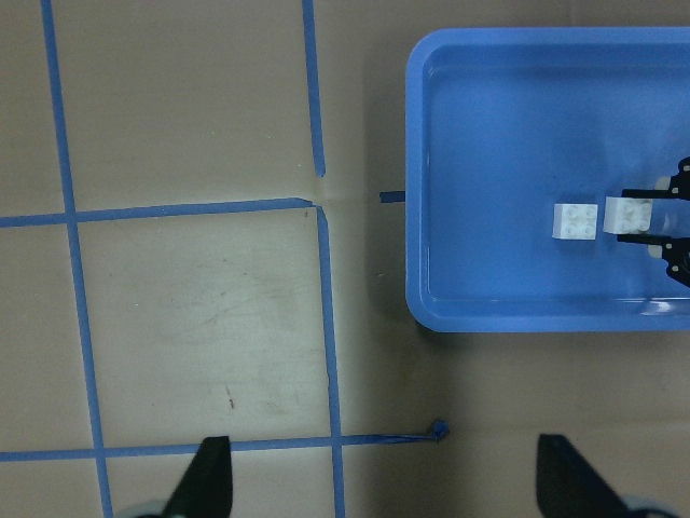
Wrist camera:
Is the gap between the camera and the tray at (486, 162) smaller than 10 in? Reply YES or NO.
NO
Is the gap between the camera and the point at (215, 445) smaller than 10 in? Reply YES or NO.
YES
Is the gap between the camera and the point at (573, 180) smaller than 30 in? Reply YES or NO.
YES
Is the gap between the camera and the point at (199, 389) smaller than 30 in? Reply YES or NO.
YES
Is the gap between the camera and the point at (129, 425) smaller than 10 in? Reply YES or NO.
NO
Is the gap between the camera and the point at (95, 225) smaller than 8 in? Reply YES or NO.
NO
